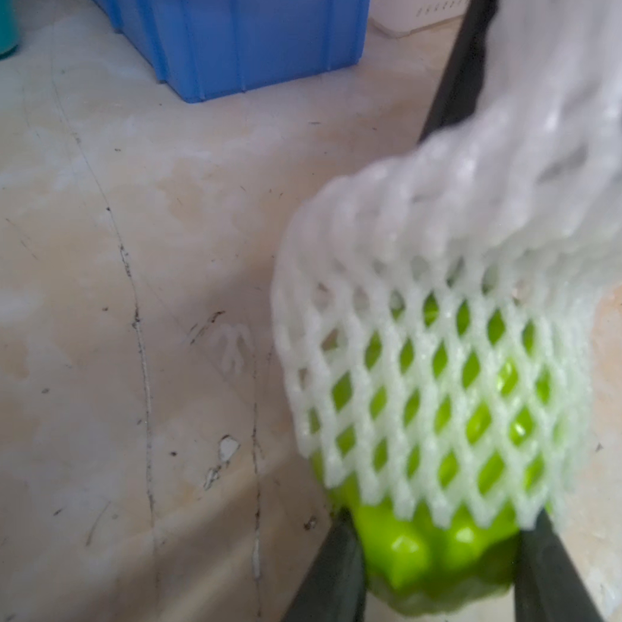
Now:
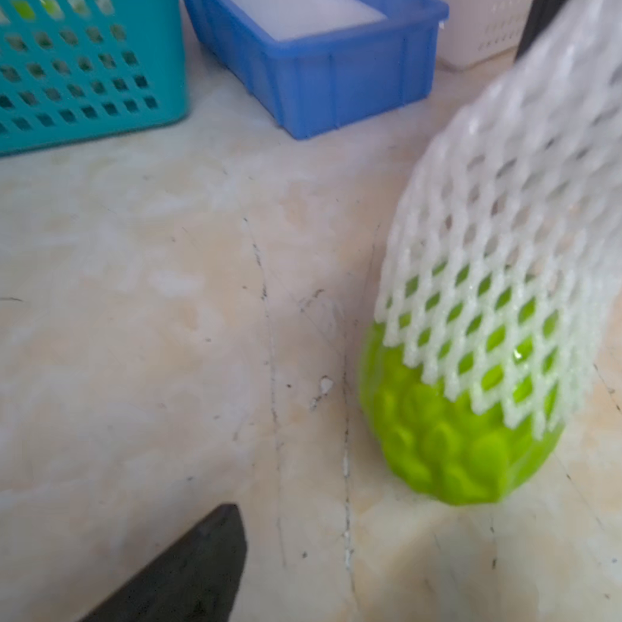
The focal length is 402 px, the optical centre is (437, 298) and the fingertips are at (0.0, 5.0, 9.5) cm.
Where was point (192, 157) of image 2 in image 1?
[23, 113]
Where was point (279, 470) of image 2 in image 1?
[158, 584]
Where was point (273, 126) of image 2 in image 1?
[152, 80]
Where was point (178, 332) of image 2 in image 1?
out of view
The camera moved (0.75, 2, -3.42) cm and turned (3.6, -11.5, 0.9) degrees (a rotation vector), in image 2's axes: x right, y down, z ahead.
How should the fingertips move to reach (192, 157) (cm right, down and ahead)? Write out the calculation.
Match in image 1: (23, 113)
Lens distortion: small
With the camera's turn undone = (23, 113) rotated by (-3.6, 11.5, -0.9) degrees = (167, 173)
Disparity in x = 167 - 192 = -25 px
Pixels from centre = 167 - 437 = -270 px
Depth = (focal length * move right - pixels from centre * move ahead) / disparity = (402 * 0.75 - (-270) * (-3.42)) / (-25) = (301.5 - 923.4) / (-25) = -621.9 / (-25) = 24.9 cm
Right of the camera ≈ -15.3 cm
Down from the camera ≈ -8.2 cm
From the fingertips = (right, down, depth) - fingertips = (-15.3, -8.2, 24.9) - (0.0, 5.0, 9.5) = (-15.3, -13.2, 15.4) cm
Between the fingers? no
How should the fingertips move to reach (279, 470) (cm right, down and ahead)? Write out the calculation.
Match in image 1: (158, 584)
Lens distortion: small
With the camera's turn undone = (158, 584) rotated by (-3.6, 11.5, -0.9) degrees = (259, 593)
Disparity in y = 593 - 470 = 123 px
Pixels from centre = 593 - 298 = 295 px
Depth = (focal length * move down - pixels from centre * move ahead) / disparity = (402 * 2 - 295 * (-3.42)) / 123 = (804 - (-1008.9)) / 123 = 1812.9 / 123 = 14.7 cm
Right of the camera ≈ -5.8 cm
Down from the camera ≈ 5.9 cm
From the fingertips = (right, down, depth) - fingertips = (-5.8, 5.9, 14.7) - (0.0, 5.0, 9.5) = (-5.8, 0.9, 5.2) cm
Between the fingers? no
